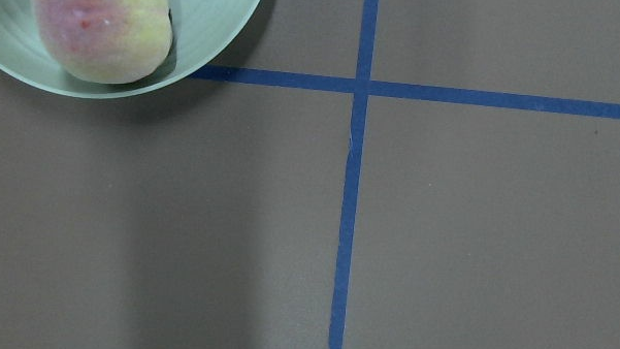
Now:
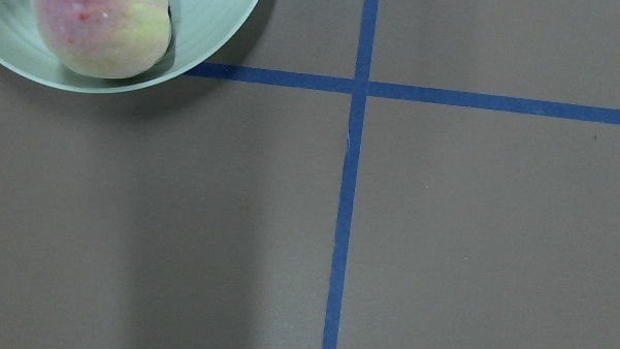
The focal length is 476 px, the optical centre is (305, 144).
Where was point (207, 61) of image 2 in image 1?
[209, 64]
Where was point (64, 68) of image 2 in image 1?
[67, 75]
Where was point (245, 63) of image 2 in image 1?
[246, 65]
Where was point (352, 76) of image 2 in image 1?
[353, 76]
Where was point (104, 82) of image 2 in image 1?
[107, 87]
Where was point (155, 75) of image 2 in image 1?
[157, 80]
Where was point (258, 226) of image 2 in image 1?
[263, 226]
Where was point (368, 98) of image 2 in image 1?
[370, 97]
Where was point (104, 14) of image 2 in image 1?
[106, 21]
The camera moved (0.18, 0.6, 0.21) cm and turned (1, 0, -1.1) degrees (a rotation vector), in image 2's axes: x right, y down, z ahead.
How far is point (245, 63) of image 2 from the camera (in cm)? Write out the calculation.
Same point in image 1: (246, 65)
Lens distortion: small
Without the rotation = (246, 65) rotated by (-1, 0, 1.1) degrees = (248, 72)
Parallax in y = 72 - 63 = 9 px, too small to triangulate
Depth ≈ 33.3 cm
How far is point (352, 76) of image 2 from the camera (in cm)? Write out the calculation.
Same point in image 1: (353, 76)
Lens distortion: small
Without the rotation = (353, 76) rotated by (-1, 0, 1.1) degrees = (354, 85)
Parallax in y = 85 - 76 = 9 px, too small to triangulate
Depth ≈ 33.3 cm
